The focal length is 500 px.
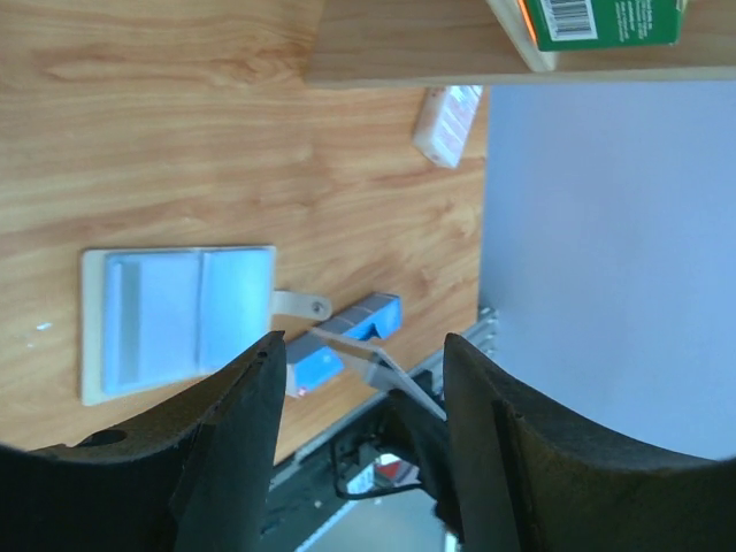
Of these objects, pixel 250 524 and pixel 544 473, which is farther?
pixel 250 524

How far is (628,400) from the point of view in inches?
28.83

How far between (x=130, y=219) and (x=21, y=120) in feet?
0.272

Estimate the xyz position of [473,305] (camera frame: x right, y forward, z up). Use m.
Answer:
(0.164, 0.776, -0.046)

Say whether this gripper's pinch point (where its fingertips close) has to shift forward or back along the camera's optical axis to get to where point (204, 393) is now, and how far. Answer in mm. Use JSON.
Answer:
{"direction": "back", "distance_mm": 56}

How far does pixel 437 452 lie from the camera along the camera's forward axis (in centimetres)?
25.1

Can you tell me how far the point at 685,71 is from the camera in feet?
0.837

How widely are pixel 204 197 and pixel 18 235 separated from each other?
123mm

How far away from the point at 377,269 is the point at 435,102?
0.196 m

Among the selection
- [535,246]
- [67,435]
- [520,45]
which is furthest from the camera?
[535,246]

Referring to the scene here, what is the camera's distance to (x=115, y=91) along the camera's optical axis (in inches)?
12.12

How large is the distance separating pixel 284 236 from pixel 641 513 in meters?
0.411

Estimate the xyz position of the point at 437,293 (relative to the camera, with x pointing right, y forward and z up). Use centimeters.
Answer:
(9.4, 67.9, -2.4)

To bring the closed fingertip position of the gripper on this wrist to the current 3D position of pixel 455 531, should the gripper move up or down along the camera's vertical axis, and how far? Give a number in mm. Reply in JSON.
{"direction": "down", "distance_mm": 115}

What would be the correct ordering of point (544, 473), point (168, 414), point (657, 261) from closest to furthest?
point (544, 473)
point (168, 414)
point (657, 261)

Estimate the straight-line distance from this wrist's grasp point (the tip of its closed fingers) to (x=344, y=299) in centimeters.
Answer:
37.5

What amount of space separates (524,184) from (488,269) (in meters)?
0.153

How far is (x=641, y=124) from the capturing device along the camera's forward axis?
0.626 meters

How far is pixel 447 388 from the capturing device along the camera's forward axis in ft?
0.444

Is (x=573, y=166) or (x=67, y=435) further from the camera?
(x=573, y=166)

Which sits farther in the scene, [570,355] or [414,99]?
[570,355]

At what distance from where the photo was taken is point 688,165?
0.604 meters

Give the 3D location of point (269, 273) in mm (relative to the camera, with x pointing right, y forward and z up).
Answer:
(-85, 431, 2)

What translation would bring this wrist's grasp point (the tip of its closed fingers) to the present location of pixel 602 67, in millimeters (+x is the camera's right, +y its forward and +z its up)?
(132, 128, 136)

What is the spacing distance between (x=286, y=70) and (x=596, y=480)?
0.414 m

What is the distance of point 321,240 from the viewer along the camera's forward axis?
1.575 feet

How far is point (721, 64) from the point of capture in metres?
0.244
